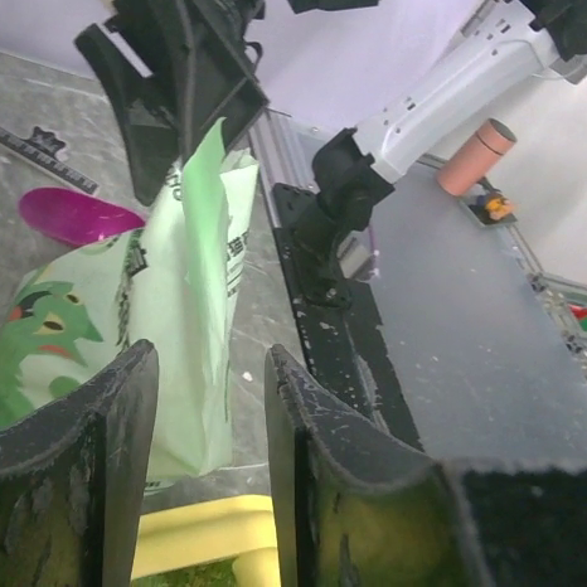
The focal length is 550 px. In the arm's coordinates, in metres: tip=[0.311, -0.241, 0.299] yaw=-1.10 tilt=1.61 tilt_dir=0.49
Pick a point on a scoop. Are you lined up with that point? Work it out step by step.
Scoop: at (66, 214)
Going straight down, the gripper lands: below the picture
Gap right in the picture ≈ -0.056 m
Gap up in the picture ≈ 0.290 m
Picture right, in the arm's axes = (cos(yaw), sin(yaw)) = (cos(-1.10), sin(-1.10)) = (0.454, -0.891)
Picture up, in the arm's axes = (-sin(yaw), cos(yaw)) = (0.891, 0.454)
Move = gap right × picture right + gap up × picture up = -0.056 × (0.454, -0.891) + 0.290 × (0.891, 0.454) = (0.233, 0.182) m
New position = tip + move = (0.311, -0.241) + (0.233, 0.182) = (0.544, -0.059) m
Distance to move = √(0.233² + 0.182²) = 0.296 m
Lined up (within 0.02 m)? 0.296 ≥ 0.02, so no
